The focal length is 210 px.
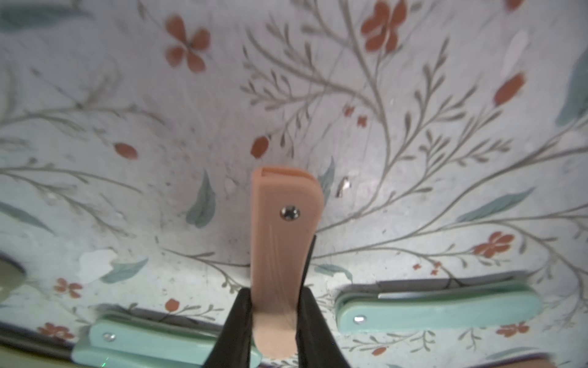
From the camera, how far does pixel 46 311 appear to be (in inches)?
4.69

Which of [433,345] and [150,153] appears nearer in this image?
[150,153]

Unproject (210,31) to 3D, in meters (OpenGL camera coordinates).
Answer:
(-0.020, 0.041, -0.060)

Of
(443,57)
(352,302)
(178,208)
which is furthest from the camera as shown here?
(352,302)

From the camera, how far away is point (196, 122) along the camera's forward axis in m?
0.07

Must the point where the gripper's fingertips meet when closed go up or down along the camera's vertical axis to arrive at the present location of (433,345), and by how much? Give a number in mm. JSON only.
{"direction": "down", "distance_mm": 43}

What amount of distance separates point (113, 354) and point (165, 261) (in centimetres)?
8.2

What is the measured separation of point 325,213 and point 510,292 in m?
0.11

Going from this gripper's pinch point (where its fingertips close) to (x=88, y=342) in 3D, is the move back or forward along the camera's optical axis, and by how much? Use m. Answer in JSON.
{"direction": "forward", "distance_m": 0.028}

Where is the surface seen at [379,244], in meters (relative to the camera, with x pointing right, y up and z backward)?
(0.045, -0.026, -0.092)

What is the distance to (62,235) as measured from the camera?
0.309ft

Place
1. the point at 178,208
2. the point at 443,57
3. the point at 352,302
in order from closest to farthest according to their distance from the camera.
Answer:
the point at 443,57
the point at 178,208
the point at 352,302

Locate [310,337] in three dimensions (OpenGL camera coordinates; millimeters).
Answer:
(10, -46, -66)

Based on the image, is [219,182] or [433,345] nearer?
[219,182]

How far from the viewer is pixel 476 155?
0.243ft

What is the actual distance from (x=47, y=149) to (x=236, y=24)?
8.2cm

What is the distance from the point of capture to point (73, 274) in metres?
0.10

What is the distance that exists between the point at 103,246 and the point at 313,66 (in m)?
0.12

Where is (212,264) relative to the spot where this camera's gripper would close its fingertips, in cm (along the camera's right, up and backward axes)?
(-3.2, 1.4, -0.3)

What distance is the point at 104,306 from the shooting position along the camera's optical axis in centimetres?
11.5

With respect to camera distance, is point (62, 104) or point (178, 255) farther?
point (178, 255)

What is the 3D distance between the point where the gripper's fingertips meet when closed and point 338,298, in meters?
0.03

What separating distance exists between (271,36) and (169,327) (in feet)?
0.48

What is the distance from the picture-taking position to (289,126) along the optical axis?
0.07 meters

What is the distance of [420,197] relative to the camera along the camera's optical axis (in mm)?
82

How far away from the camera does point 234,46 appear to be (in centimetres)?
6.1

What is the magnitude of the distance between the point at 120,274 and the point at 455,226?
158mm
